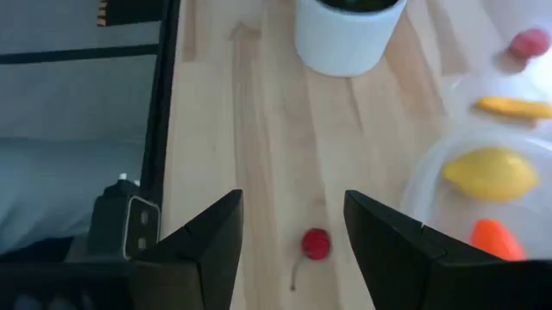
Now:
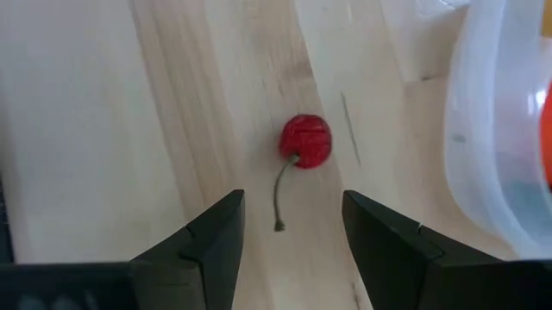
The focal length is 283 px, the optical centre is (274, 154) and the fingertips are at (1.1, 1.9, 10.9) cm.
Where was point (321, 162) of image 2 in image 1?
[323, 257]
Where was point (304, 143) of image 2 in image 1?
[314, 244]
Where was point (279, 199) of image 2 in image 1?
[296, 274]
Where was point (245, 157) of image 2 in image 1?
[280, 245]
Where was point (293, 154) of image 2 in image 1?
[307, 249]
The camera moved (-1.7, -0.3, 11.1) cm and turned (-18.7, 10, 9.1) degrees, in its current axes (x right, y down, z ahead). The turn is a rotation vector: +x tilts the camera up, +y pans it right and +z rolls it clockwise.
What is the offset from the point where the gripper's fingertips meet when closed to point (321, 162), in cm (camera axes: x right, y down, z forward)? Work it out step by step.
In image 1: (323, 257)
Lens distortion: small
Without the rotation = (323, 257) rotated by (18.7, -10, -9.1) degrees = (279, 155)
Shift in x = 279 - 321 = -42 px
Pixels from centre = 279 - 274 = 5 px
Depth = (focal length * move right - pixels from centre * move ahead) / shift = (283 * (-1.7) - 5 * 11.1) / (-42) = (-481.1 - 55.5) / (-42) = -536.6 / (-42) = 12.8 cm
Right of the camera = (x - centre x) * depth / focal length = (321 - 274) * 12.8 / 283 = 2.1 cm
Down from the camera = (y - centre y) * depth / focal length = (162 - 154) * 12.8 / 283 = 0.4 cm
Offset = (right, down, depth) - fingertips = (2.1, 0.4, 12.8) - (1.1, 1.9, 10.9) = (1.0, -1.5, 1.9) cm
Is that point where the fingertips would close? no
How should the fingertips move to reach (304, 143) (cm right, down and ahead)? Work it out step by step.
In image 1: (314, 244)
Lens distortion: small
Without the rotation = (314, 244) rotated by (18.7, -10, -9.1) degrees = (269, 145)
Shift in x = 269 - 304 = -35 px
Pixels from centre = 269 - 274 = -5 px
Depth = (focal length * move right - pixels from centre * move ahead) / shift = (283 * (-1.7) - (-5) * 11.1) / (-35) = (-481.1 - (-55.5)) / (-35) = -425.6 / (-35) = 12.2 cm
Right of the camera = (x - centre x) * depth / focal length = (304 - 274) * 12.2 / 283 = 1.3 cm
Down from the camera = (y - centre y) * depth / focal length = (143 - 154) * 12.2 / 283 = -0.5 cm
Offset = (right, down, depth) - fingertips = (1.3, -0.5, 12.2) - (1.1, 1.9, 10.9) = (0.2, -2.4, 1.3) cm
Is that point where the fingertips would close? no
